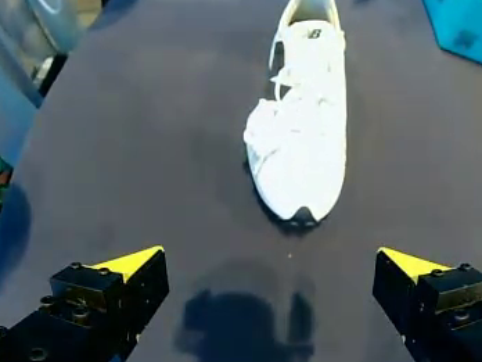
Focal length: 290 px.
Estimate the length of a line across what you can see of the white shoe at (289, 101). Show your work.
Real span ≈ 9.0 cm
Endpoints: (259, 101), (345, 101)
Span in pixels = 345 − 259 = 86 px
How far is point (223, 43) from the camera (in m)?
0.41
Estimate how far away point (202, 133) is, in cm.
34.7
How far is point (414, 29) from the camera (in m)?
0.47
